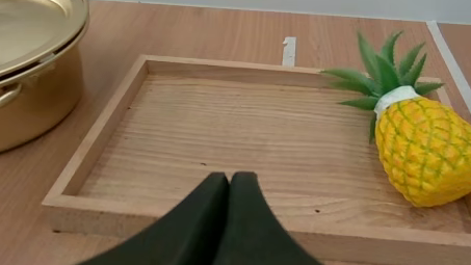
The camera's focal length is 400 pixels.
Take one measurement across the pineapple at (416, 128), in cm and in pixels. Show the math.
Real size ≈ 13.3 cm
Opposite edges: (358, 35), (459, 198)
Apparent size = √((459 − 358)² + (198 − 35)²) = 192 px
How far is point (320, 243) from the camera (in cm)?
22.4
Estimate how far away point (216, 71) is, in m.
0.348
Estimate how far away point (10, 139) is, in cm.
28.0
